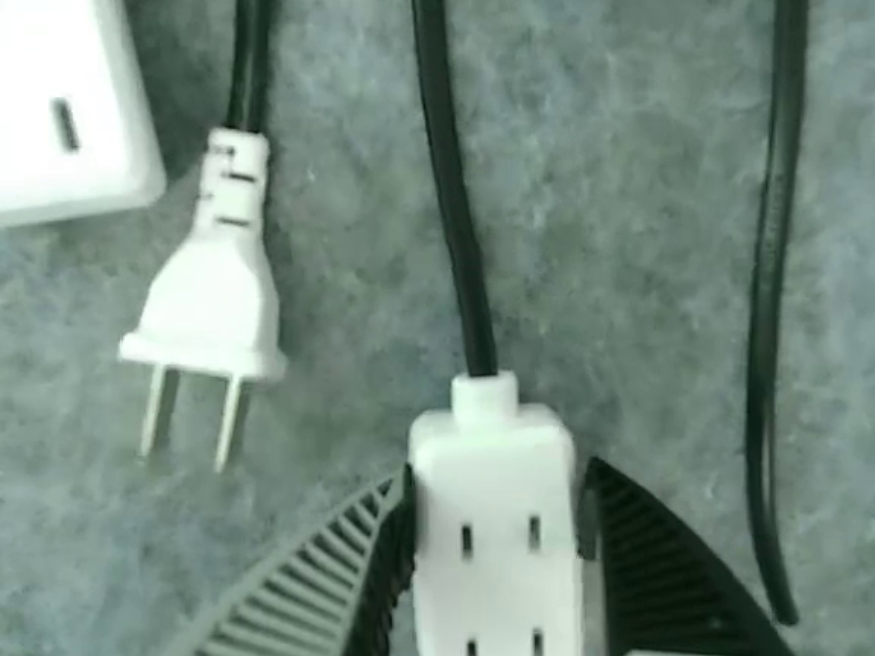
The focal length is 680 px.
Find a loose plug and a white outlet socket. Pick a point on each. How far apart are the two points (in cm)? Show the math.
Loose plug: pixel (205, 319), depth ~ 10.7 cm
White outlet socket: pixel (494, 583), depth ~ 11.6 cm
Offset in the image plane ~ 6.3 cm
Depth offset = 11.6 - 10.7 = 0.9 cm
Total distance = sqrt(offset in the image plane**2 + depth offset**2) = sqrt(6.3**2 + 0.9**2) = 6.4 cm
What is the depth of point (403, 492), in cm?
10.9
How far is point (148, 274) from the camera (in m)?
0.117
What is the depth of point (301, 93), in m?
0.115
